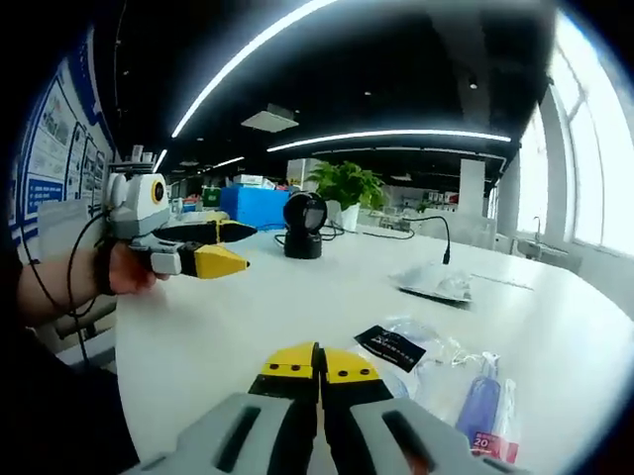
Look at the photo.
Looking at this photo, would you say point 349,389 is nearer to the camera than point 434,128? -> Yes.
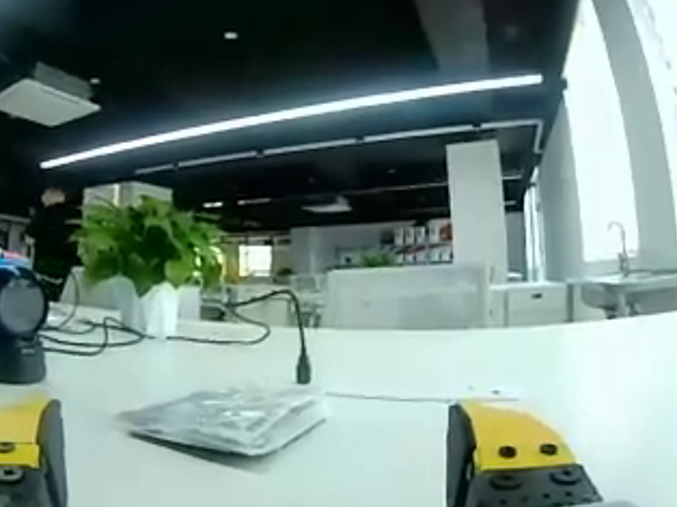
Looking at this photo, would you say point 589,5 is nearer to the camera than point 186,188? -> Yes.
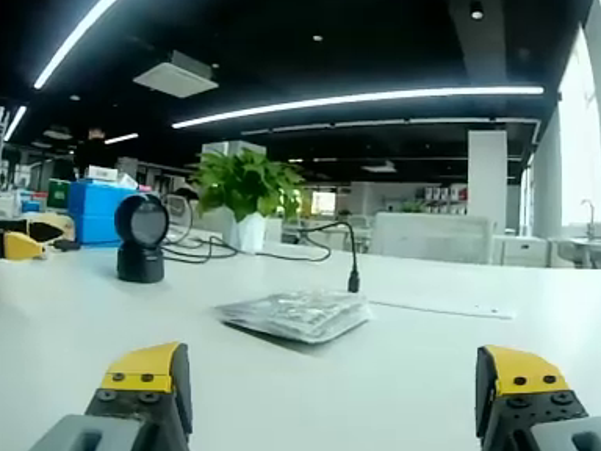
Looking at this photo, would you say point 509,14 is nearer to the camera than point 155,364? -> No.
